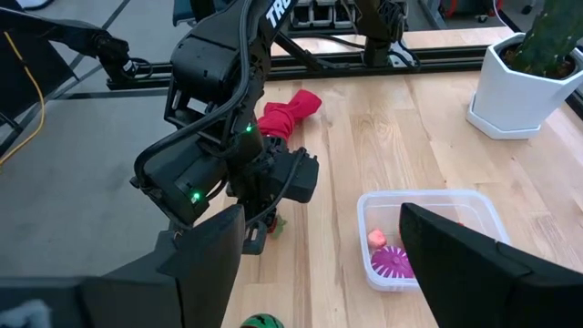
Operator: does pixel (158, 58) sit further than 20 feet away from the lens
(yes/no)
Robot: No.
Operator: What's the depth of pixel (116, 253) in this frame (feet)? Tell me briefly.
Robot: Around 4.3 feet.
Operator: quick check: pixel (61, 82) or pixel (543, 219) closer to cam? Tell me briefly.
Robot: Looks like pixel (543, 219).
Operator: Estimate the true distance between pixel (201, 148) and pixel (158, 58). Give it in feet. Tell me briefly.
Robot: About 7.7 feet, straight-line.
